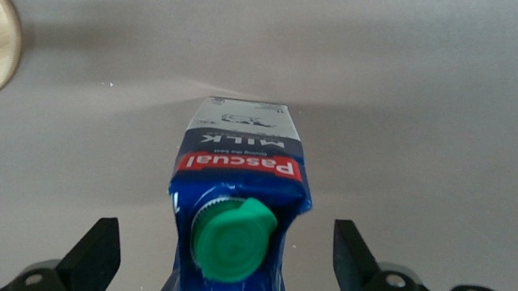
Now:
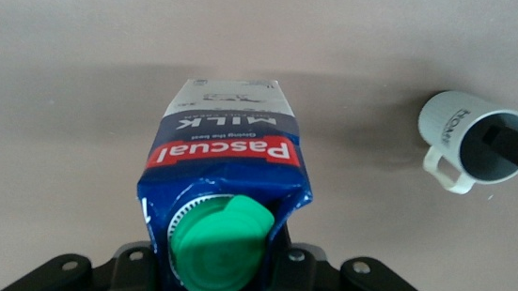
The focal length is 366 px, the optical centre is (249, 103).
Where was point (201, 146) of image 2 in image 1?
moved
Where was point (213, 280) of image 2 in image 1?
moved
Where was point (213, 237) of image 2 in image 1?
moved
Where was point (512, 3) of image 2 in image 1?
out of view
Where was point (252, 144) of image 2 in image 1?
moved
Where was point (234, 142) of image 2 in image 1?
moved
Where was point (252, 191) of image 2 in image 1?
moved
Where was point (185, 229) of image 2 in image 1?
moved
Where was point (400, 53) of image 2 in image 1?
out of view
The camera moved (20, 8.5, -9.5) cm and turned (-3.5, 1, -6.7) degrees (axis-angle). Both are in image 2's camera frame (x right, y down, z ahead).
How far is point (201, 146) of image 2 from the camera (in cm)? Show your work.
In image 1: it moved, so can't triangulate
Estimated depth ≈ 13.5 cm
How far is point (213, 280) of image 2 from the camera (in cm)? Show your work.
In image 1: it moved, so can't triangulate
Estimated depth ≈ 11.4 cm
